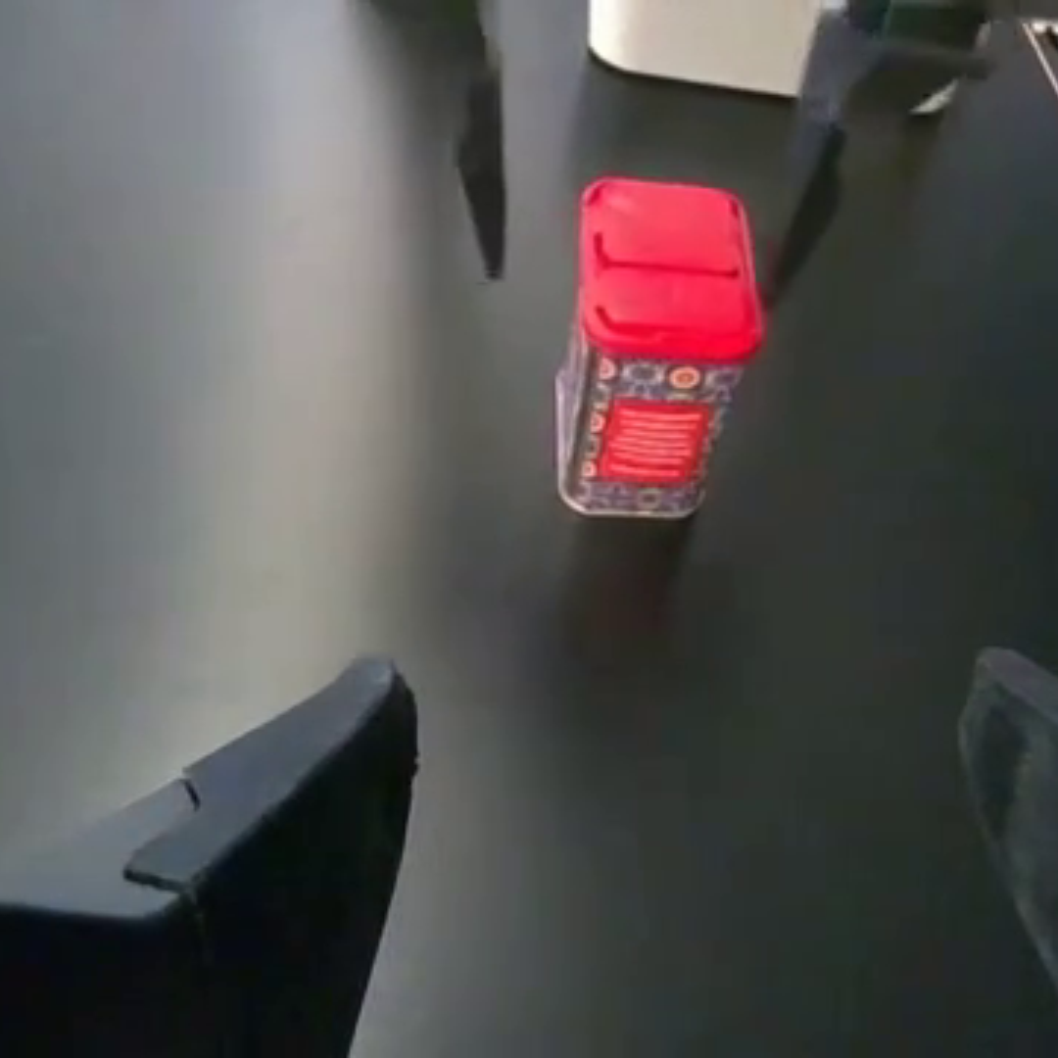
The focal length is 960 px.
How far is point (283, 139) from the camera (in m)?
0.393
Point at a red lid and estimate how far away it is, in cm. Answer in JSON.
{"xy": [665, 248], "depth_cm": 25.6}
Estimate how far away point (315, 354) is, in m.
0.330
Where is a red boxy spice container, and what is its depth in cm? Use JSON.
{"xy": [665, 336], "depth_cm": 24.4}
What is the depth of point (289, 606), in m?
0.275
